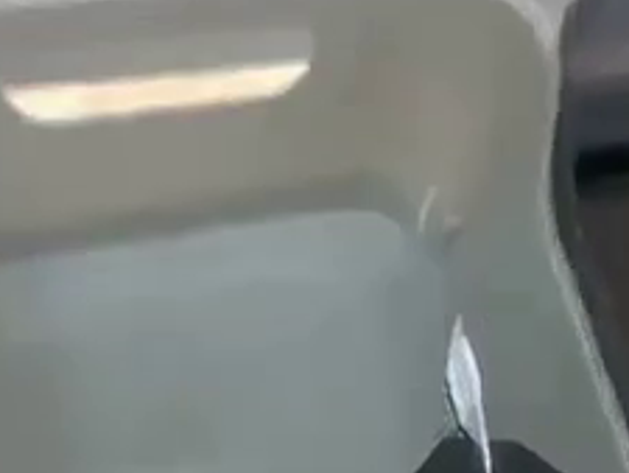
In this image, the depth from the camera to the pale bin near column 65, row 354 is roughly 20.5 cm.
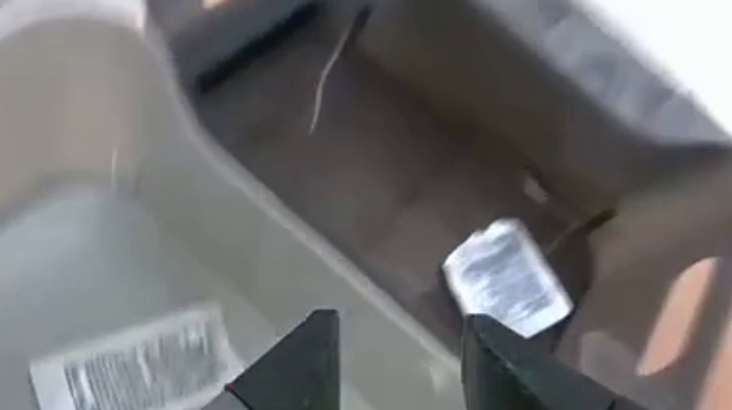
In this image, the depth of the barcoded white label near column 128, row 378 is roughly 19.2 cm.
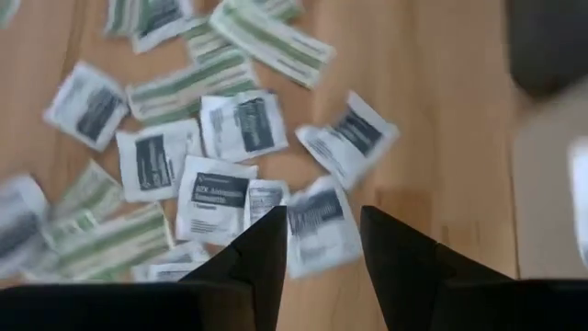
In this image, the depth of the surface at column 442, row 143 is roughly 19.9 cm.
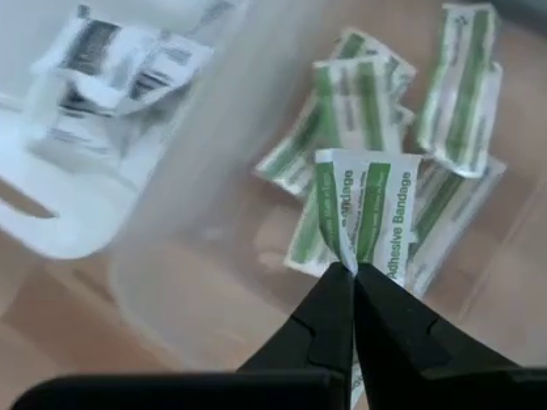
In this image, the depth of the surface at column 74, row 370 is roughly 23.7 cm.
